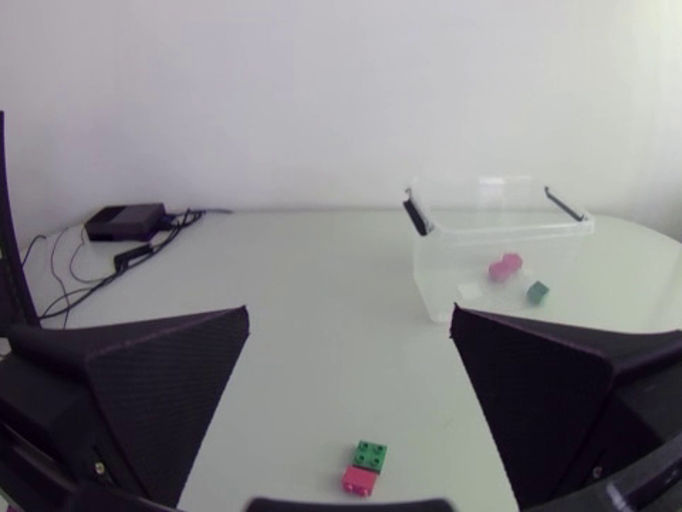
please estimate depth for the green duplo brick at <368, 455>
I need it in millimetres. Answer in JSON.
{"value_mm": 297}
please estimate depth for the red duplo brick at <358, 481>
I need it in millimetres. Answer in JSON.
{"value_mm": 263}
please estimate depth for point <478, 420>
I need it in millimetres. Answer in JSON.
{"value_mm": 338}
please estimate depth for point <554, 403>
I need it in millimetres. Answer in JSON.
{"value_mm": 52}
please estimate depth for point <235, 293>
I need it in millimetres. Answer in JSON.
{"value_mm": 561}
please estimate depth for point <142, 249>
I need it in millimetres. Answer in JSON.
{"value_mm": 670}
